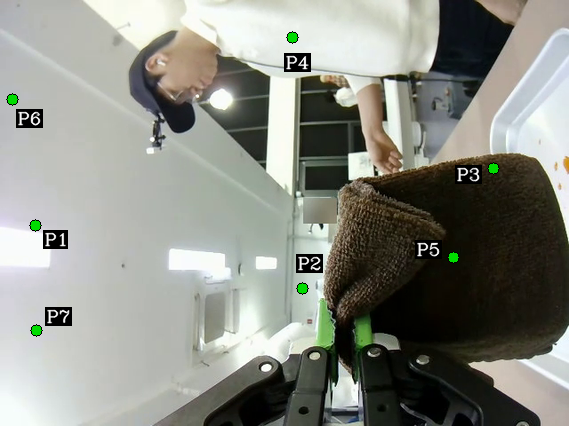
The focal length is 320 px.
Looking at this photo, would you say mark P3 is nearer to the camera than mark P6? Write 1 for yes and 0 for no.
1
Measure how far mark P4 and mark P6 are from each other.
148 cm
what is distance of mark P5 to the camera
13 cm
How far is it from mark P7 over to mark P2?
502 cm
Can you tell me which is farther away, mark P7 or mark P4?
mark P7
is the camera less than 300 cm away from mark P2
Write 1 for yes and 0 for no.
0
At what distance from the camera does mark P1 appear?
134 cm
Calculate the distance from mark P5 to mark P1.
181 cm
